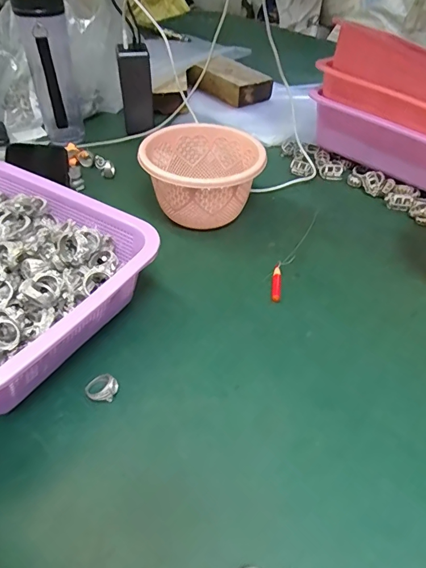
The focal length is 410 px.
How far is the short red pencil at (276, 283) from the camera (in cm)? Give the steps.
Opposite edges: (277, 264), (275, 302)
True size across the view ≈ 4.2 cm
Size in the image = √((277 - 275)² + (302 - 264)²) = 38 px
Depth = focal length · true size / size in the image = 410 · 4.2 / 38 = 45.3 cm
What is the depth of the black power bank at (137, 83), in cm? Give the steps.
Opposite edges: (131, 44), (139, 133)
True size across the view ≈ 14.8 cm
Size in the image = √((139 - 131)² + (133 - 44)²) = 89 px
Depth = focal length · true size / size in the image = 410 · 14.8 / 89 = 68.2 cm
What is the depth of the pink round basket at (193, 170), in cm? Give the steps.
Opposite edges: (137, 161), (267, 161)
True size across the view ≈ 16.5 cm
Size in the image = 267 - 137 = 130 px
Depth = focal length · true size / size in the image = 410 · 16.5 / 130 = 52.0 cm
